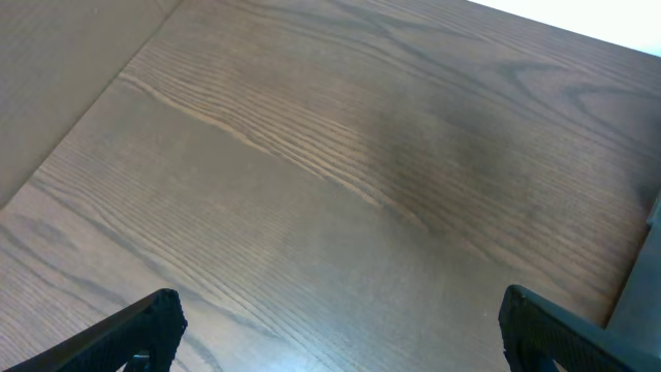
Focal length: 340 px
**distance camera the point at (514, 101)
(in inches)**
17 inches.

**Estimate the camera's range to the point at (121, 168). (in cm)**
46 centimeters.

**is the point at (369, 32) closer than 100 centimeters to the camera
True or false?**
True.

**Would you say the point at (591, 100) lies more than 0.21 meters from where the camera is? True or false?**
True.

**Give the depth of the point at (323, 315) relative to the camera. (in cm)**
37 centimeters.

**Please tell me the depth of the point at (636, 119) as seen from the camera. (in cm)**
41 centimeters.

